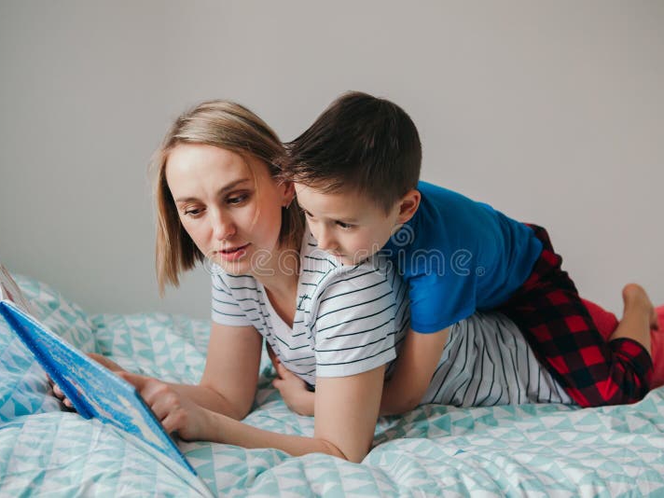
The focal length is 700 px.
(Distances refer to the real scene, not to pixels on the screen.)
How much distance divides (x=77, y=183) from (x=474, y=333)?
1.38 meters

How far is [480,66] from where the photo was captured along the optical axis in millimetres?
2293

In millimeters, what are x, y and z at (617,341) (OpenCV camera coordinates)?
(634, 206, 1531)

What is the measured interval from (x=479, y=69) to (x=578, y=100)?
0.38 metres

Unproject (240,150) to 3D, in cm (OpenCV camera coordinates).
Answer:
(-14, -15, 108)

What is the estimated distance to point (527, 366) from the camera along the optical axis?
145cm

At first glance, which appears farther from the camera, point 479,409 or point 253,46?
point 253,46

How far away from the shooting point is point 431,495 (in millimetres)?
962

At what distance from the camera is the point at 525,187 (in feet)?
8.00

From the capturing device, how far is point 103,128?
2.15 m

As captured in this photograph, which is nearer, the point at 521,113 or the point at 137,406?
the point at 137,406

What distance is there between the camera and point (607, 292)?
2580 mm

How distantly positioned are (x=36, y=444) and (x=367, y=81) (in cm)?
161

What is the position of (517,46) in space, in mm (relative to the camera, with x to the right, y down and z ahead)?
(614, -673, 2296)

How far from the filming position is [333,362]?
1.10 metres

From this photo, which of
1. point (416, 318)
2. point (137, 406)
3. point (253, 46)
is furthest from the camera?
point (253, 46)

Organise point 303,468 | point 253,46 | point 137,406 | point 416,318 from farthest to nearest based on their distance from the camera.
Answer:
point 253,46
point 416,318
point 303,468
point 137,406

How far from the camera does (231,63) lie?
217 cm

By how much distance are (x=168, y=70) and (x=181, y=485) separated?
5.13 ft

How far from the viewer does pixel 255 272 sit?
46.0 inches

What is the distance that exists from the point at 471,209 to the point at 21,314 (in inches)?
32.1

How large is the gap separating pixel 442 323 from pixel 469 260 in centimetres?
13

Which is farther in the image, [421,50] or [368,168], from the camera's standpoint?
[421,50]
